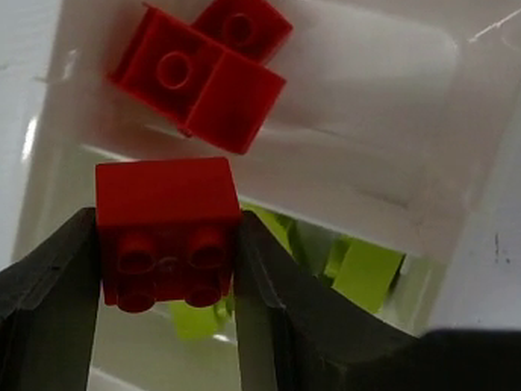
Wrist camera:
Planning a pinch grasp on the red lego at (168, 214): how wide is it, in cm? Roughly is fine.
3
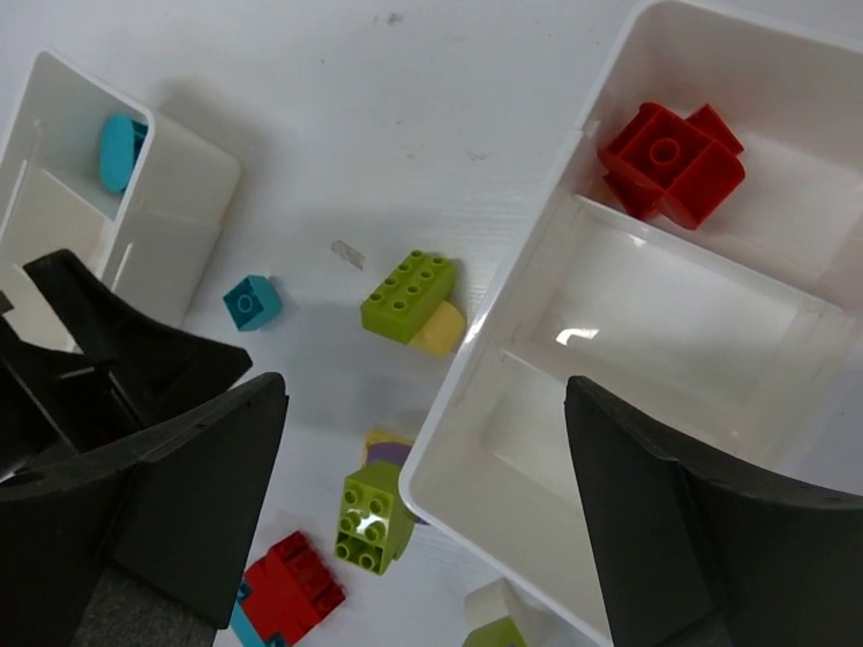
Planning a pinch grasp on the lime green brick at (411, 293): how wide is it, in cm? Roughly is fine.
3
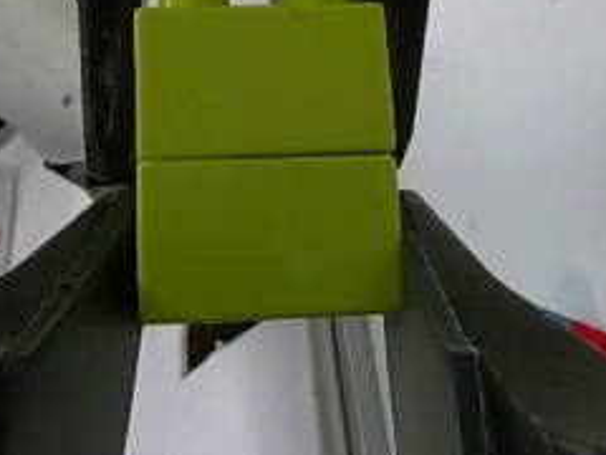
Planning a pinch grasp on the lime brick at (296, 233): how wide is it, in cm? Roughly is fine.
2
